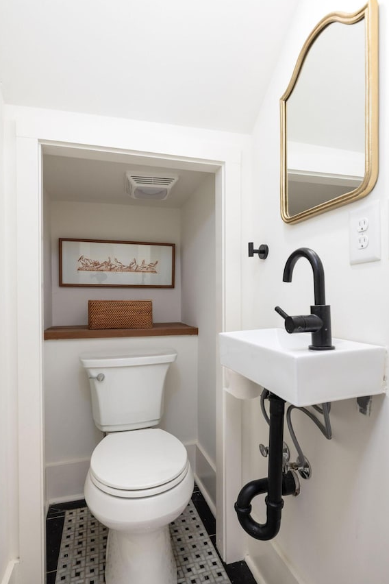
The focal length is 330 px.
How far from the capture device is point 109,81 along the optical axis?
1185mm

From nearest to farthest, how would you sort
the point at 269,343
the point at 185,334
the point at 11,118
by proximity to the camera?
the point at 269,343 < the point at 11,118 < the point at 185,334

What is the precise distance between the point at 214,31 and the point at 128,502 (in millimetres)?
1599

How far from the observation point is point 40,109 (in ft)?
3.93

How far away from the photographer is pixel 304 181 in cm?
106

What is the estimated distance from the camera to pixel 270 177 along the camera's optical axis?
1269 mm

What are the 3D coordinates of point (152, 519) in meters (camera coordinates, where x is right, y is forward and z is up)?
(-0.14, 1.07, -0.76)

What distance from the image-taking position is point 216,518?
155 cm

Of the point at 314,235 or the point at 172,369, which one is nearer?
the point at 314,235

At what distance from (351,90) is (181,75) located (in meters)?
0.63

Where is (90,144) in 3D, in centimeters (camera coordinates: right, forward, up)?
(-39, 124, 55)

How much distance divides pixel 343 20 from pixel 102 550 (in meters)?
2.09

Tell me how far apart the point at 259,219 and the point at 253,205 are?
0.29 ft

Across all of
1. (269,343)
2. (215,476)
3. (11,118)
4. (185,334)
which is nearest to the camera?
(269,343)

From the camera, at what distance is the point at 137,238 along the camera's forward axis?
2286mm

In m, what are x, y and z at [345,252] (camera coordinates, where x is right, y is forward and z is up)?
(0.40, 0.89, 0.10)

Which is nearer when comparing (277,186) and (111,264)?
(277,186)

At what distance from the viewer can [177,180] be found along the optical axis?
1767mm

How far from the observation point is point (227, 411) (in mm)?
1379

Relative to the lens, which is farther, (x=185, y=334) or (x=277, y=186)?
(x=185, y=334)

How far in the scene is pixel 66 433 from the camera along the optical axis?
5.93 feet

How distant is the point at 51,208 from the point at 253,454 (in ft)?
6.08

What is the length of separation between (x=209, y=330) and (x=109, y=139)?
103 centimetres
